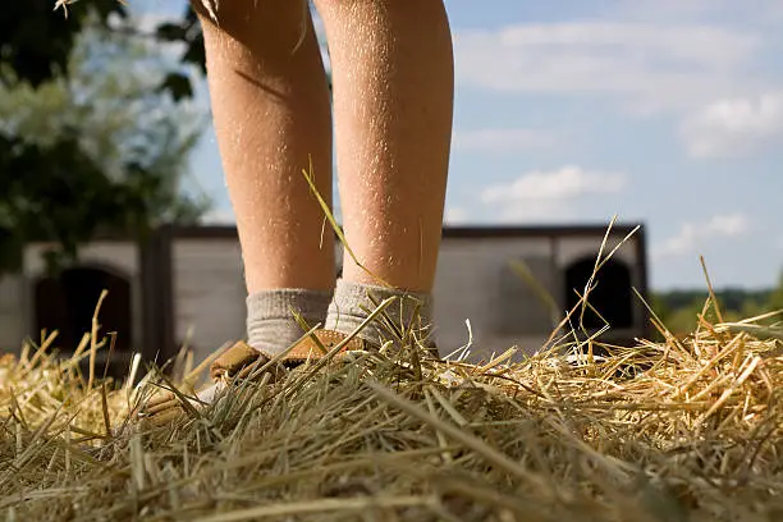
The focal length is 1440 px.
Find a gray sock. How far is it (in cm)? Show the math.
Location: (395, 312)
Edges: (329, 305), (431, 320)
Apparent span = sqrt((431 - 329)^2 + (320 - 305)^2) = 103 px
True span ≈ 6.8 cm
Depth = focal length * true span / apparent span = 1440 * 6.8 / 103 = 95.1 cm
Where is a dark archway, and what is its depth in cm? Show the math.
Location: (81, 305)
Edges: (35, 300), (132, 312)
Apparent span = sqrt((132 - 35)^2 + (312 - 300)^2) = 98 px
True span ≈ 31.7 cm
Depth = focal length * true span / apparent span = 1440 * 31.7 / 98 = 465.8 cm
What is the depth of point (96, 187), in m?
2.64
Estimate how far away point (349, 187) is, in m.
0.96
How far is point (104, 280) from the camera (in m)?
4.75
